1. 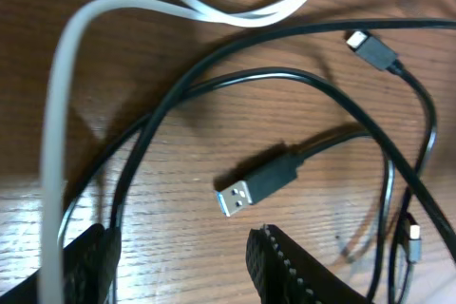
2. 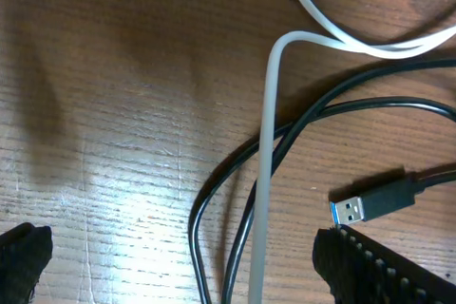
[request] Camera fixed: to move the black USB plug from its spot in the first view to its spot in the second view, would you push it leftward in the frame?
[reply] no
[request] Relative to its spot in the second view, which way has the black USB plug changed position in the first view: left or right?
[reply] left
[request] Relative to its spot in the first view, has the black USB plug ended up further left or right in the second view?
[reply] right
